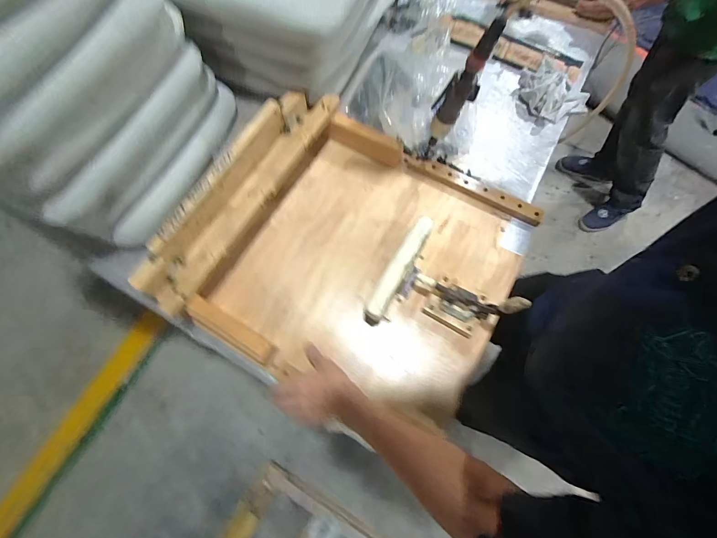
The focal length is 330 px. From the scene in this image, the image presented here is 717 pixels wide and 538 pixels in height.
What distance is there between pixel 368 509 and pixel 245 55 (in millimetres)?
1382

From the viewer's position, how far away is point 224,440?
1242mm

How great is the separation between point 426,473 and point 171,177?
2.410ft

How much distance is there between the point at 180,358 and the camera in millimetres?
1342

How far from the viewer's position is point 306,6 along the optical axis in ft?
2.343

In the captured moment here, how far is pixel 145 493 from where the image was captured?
117.5cm

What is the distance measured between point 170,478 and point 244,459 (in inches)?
10.12

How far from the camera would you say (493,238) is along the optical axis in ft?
2.201

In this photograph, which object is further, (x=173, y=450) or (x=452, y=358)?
(x=173, y=450)

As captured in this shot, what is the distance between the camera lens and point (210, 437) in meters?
1.237

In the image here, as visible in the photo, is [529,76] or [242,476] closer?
[529,76]

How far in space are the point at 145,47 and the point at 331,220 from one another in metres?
0.442

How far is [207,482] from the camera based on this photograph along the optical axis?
118.3cm

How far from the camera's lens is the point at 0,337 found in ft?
4.285

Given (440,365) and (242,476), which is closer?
(440,365)

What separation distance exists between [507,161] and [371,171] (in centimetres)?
31.3

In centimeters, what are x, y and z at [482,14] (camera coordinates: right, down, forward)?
(33.6, -68.7, 88.4)

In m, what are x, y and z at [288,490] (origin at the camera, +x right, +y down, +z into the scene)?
(-0.232, 0.736, 1.090)

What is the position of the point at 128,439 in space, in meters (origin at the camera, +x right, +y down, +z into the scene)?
(-0.857, 0.634, 1.221)

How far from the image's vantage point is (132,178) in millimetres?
638

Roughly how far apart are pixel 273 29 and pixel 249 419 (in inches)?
46.95

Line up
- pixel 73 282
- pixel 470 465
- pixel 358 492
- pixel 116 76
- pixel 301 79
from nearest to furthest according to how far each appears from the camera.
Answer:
pixel 470 465, pixel 116 76, pixel 301 79, pixel 358 492, pixel 73 282

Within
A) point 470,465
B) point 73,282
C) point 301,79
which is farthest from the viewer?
point 73,282
